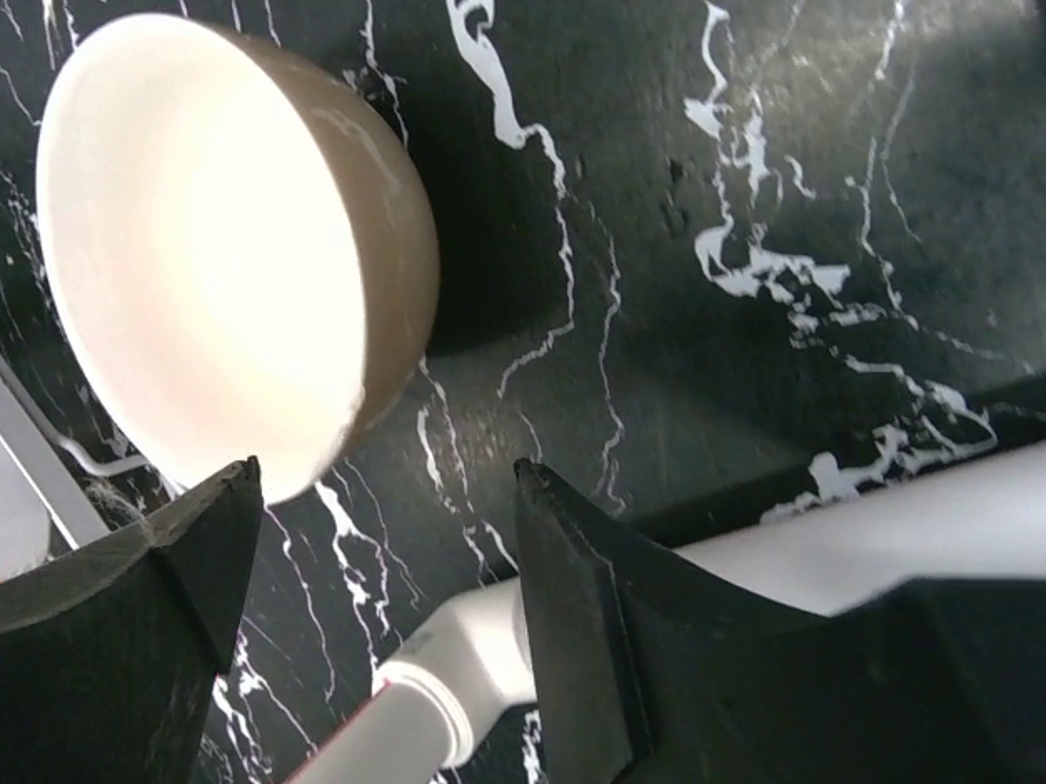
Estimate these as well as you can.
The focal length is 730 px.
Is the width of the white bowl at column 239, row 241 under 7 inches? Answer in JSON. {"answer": true}
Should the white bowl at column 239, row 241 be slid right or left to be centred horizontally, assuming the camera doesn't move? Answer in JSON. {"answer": "right"}
